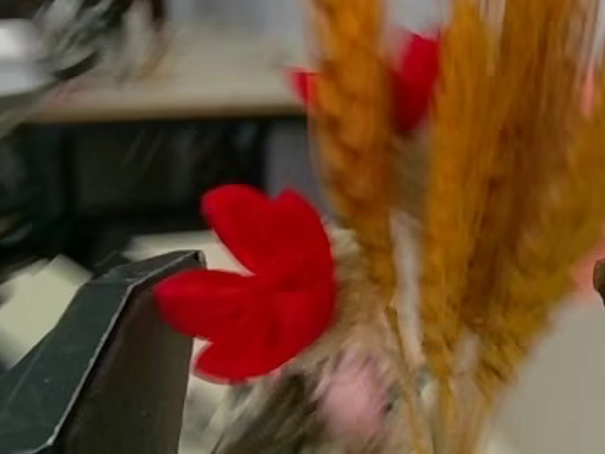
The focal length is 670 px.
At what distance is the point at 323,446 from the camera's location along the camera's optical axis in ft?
1.21

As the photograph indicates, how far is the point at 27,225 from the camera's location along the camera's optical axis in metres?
0.24

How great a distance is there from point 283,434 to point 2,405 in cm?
32.5

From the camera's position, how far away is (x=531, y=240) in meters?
0.11

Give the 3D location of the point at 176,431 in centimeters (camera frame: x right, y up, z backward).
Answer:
(-1.7, -2.8, -9.2)

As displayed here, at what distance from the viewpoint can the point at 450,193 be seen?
0.345 feet

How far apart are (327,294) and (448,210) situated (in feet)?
0.08

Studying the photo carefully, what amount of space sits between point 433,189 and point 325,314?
27 mm

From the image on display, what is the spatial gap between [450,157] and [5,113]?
18.8cm

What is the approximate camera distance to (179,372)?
0.312 ft

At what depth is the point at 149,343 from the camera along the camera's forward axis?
82mm

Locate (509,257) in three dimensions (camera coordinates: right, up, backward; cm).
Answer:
(3.4, -0.5, -10.8)

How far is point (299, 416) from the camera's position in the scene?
0.37 metres

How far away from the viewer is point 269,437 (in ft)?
1.24

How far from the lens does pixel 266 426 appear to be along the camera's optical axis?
0.38 metres

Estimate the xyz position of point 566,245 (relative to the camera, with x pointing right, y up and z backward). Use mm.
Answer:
(42, -3, -103)

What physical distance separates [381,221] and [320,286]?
16 mm
